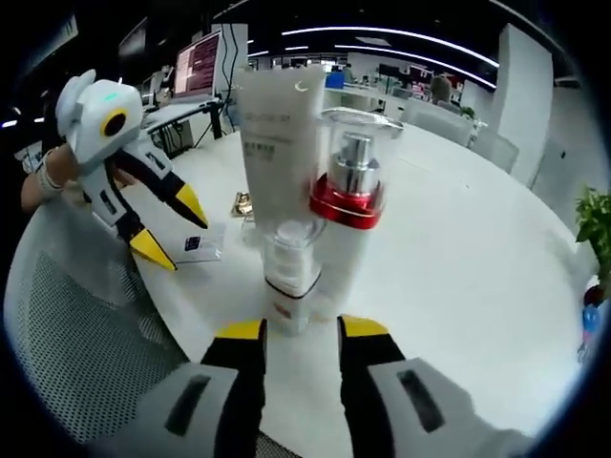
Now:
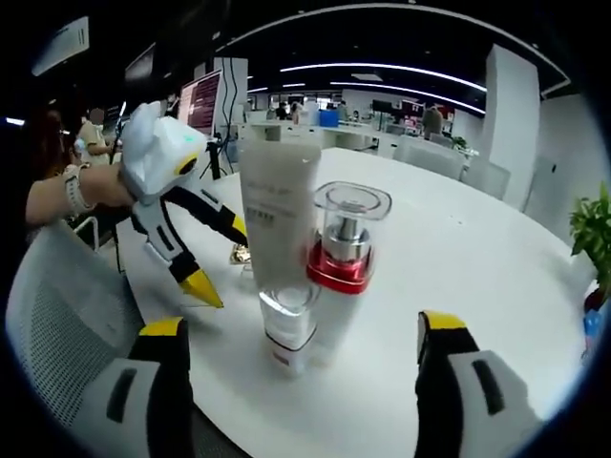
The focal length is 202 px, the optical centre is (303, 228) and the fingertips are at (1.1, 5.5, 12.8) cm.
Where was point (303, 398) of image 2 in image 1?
[305, 359]
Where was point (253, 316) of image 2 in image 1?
[253, 268]
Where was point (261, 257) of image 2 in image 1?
[261, 194]
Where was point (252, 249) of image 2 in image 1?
[252, 189]
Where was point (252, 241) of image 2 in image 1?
[251, 178]
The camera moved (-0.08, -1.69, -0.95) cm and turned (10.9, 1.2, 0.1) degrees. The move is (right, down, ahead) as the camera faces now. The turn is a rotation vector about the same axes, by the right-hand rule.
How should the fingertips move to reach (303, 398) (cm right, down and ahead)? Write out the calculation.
In image 1: (305, 359)
Lens distortion: too large to triangulate
Depth ≈ 13.3 cm
Right of the camera ≈ 0.0 cm
Down from the camera ≈ 15.3 cm
Offset = (right, down, depth) − fingertips = (0.0, 15.3, 13.3) − (1.1, 5.5, 12.8) = (-1.1, 9.8, 0.5) cm
If I closed now, would that point be between the fingertips? no
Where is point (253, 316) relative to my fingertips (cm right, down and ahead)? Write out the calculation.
In image 1: (253, 268)
Lens distortion: small
Corrected for the turn = (253, 268) rotated by (-10.9, -1.2, -0.1) degrees = (245, 310)
Shift in x = 245 − 253 = -8 px, too small to triangulate
Depth ≈ 21.2 cm
Right of the camera ≈ -5.7 cm
Down from the camera ≈ 10.2 cm
Offset = (right, down, depth) − fingertips = (-5.7, 10.2, 21.2) − (1.1, 5.5, 12.8) = (-6.8, 4.7, 8.4) cm
If I closed now, would that point be between the fingertips? no
